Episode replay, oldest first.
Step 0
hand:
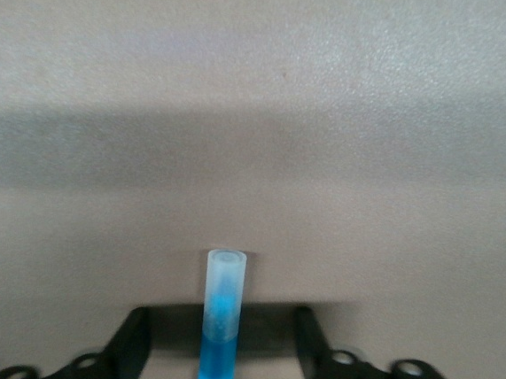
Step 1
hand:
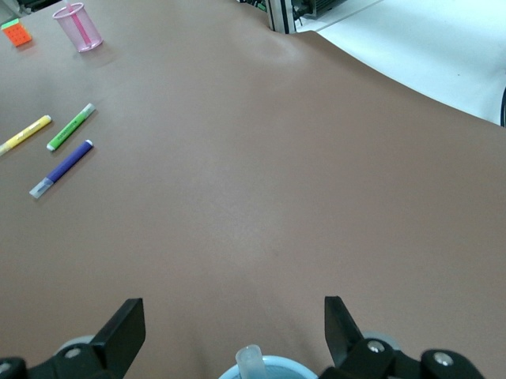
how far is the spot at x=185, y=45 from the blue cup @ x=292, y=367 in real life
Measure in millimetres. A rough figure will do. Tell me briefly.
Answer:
About 762 mm.
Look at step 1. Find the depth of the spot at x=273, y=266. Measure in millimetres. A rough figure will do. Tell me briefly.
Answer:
333 mm.
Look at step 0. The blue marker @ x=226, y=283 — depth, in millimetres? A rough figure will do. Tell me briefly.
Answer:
Around 133 mm.
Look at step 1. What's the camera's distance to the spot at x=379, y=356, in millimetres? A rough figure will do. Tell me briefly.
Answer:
Approximately 98 mm.
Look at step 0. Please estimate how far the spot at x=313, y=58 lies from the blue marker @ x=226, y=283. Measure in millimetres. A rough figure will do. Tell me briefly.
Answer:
About 90 mm.
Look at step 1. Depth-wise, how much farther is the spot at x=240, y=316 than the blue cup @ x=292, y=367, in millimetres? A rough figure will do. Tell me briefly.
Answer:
Around 121 mm deeper.
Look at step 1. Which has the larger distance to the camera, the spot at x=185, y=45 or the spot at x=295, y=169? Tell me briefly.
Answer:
Probably the spot at x=185, y=45.
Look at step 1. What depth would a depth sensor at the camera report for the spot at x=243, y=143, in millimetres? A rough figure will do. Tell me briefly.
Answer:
The spot at x=243, y=143 sits about 470 mm away.
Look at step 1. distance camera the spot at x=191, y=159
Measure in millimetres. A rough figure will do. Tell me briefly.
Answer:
Roughly 475 mm.
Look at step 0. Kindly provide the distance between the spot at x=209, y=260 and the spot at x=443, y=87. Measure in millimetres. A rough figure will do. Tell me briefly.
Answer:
About 109 mm.
